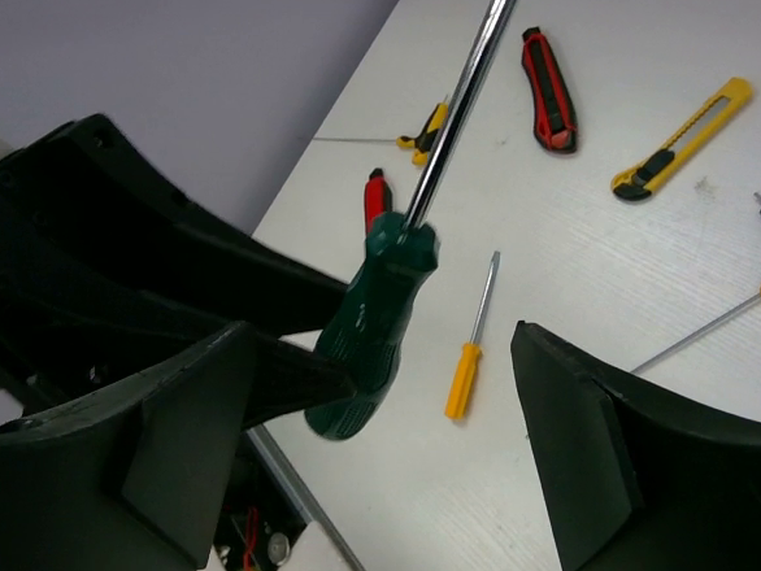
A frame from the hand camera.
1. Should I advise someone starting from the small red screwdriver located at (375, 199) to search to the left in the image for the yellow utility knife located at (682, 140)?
no
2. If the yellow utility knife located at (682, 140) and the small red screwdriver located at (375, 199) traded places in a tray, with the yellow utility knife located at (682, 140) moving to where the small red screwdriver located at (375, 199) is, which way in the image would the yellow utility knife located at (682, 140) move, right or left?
left
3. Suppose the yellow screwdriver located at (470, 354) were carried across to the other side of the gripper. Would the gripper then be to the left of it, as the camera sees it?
no
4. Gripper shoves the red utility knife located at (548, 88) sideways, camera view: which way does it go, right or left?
right
